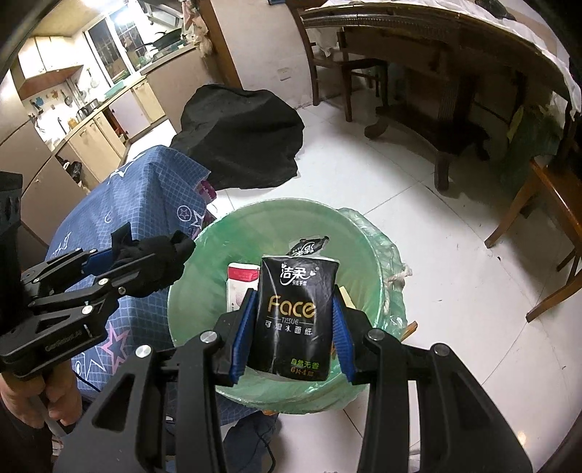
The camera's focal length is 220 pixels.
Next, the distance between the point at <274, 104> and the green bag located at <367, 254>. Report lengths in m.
1.198 m
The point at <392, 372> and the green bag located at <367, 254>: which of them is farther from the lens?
the green bag located at <367, 254>
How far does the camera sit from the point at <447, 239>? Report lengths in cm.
69.1 cm
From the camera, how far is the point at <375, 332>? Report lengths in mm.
75 mm
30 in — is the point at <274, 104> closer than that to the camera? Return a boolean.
false
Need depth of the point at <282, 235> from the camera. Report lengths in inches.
12.6 in
